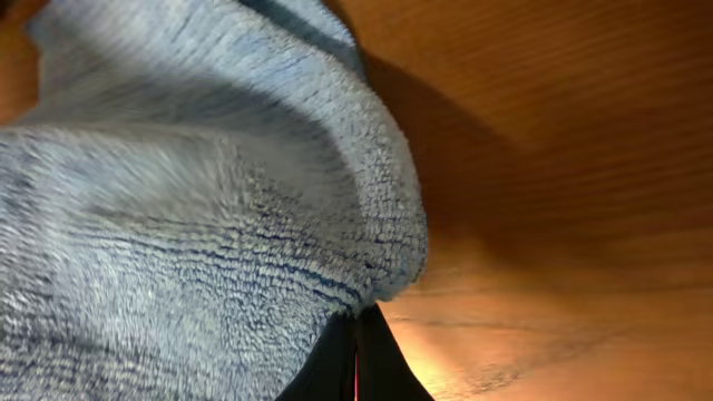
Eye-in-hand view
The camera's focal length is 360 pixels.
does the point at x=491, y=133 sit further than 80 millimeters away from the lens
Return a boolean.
True
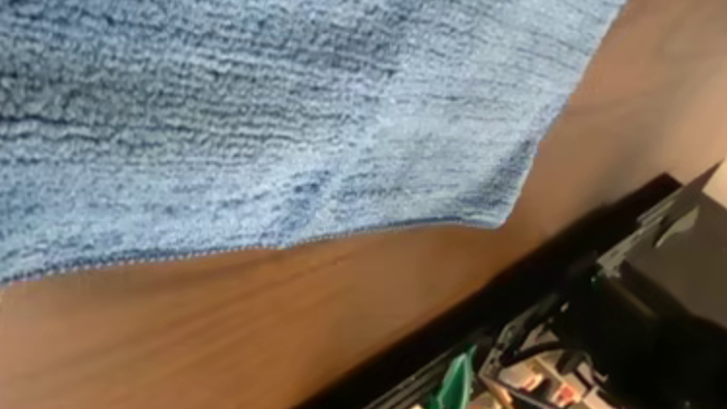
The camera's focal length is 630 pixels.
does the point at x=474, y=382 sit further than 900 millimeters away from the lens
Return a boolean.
False
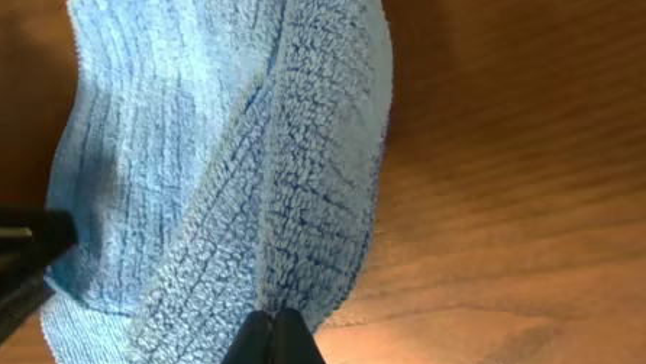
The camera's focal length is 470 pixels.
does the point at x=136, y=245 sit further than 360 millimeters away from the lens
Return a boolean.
False
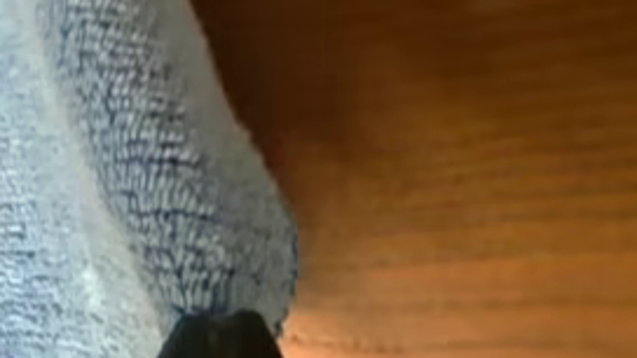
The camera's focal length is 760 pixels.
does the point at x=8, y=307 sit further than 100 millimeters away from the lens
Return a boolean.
True
